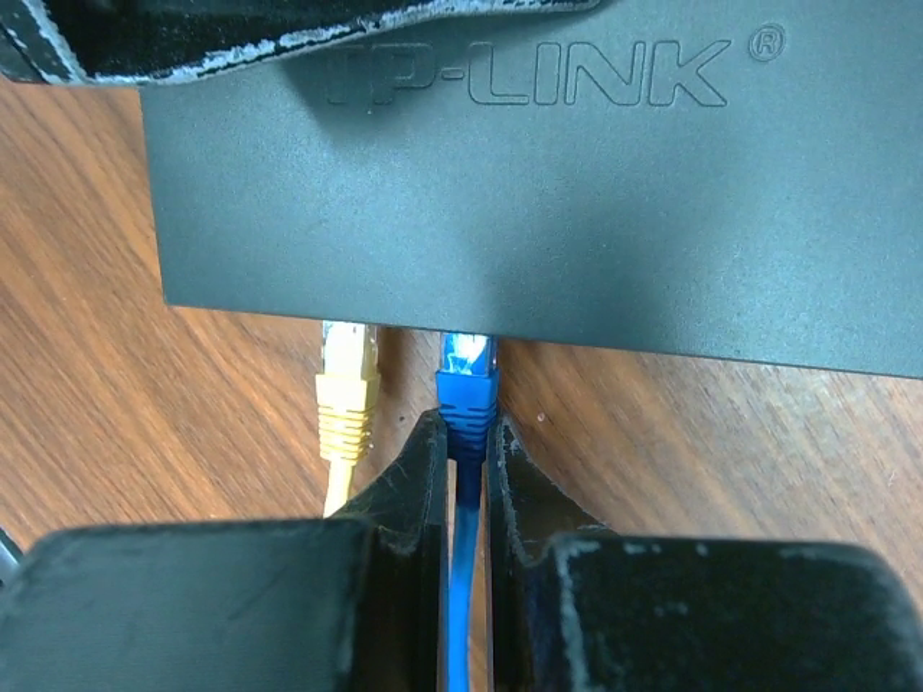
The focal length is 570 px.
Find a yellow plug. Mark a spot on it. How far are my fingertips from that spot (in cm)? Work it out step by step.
Where the fingertips would meet: at (467, 423), depth ≈ 14.9 cm
Yellow plug: at (348, 382), depth ≈ 13.1 cm
Ahead = object depth − fingertip depth = 13.1 − 14.9 = -1.8 cm
Right of the fingertips ≈ -2.7 cm
Down from the fingertips ≈ -1.1 cm
Distance = √(ahead² + right² + down²) = √((-1.8)² + (-2.7)² + (-1.1)²) = 3.4 cm
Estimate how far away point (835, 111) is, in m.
0.09
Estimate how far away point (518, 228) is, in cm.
10.7
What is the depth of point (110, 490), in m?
0.20
